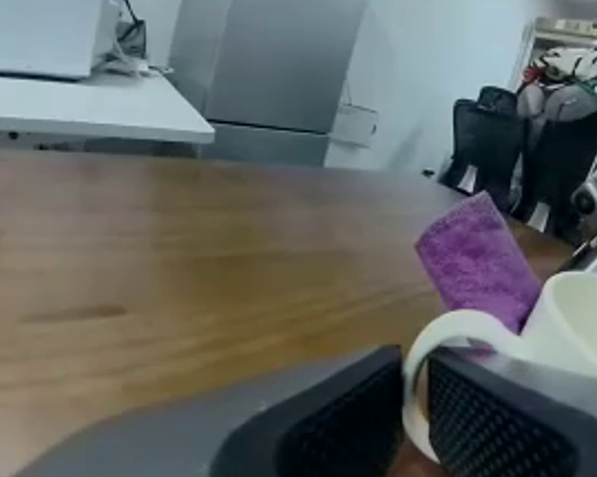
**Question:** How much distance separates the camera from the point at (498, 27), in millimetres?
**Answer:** 1980 mm

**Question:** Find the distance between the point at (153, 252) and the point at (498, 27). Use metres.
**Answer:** 2.915 m

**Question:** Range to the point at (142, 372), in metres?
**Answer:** 0.160 m

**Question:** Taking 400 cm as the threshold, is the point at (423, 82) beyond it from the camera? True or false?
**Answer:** false

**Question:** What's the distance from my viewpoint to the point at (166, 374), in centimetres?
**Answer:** 16.2 cm

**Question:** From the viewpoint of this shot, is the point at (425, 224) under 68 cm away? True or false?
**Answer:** true

